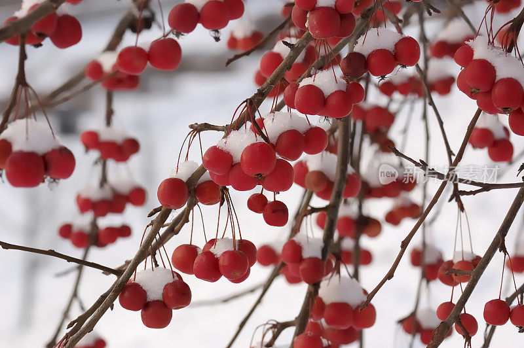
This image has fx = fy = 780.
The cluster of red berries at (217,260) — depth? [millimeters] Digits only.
274
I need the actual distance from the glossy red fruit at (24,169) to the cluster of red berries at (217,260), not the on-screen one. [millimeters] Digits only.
75
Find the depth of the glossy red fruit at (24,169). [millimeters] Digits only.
275
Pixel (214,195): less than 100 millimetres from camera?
No
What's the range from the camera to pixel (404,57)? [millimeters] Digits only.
275
